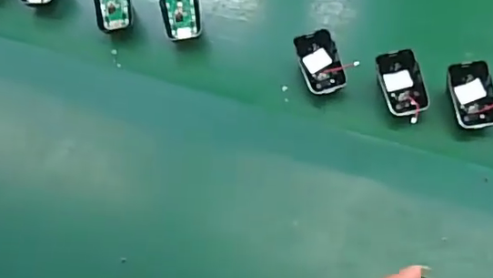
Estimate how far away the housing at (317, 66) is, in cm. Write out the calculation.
Opposite edges: (309, 33), (330, 95)
Real size: about 7.0 cm
Apparent size = sqrt((330 - 309)^2 + (95 - 33)^2) = 65 px
Focal length: about 520 px
Distance = focal length * real size / apparent size = 520 * 7.0 / 65 = 56.0 cm
